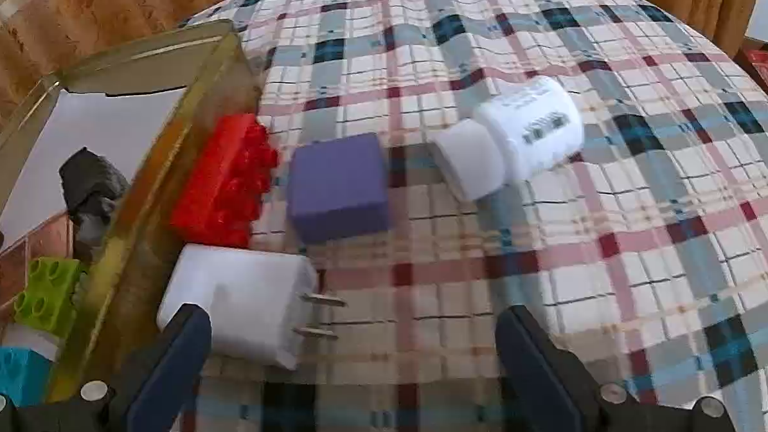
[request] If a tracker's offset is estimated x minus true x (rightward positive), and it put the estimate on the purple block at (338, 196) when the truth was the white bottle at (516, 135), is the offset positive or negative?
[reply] negative
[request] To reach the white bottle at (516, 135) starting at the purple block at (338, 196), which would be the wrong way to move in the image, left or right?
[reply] left
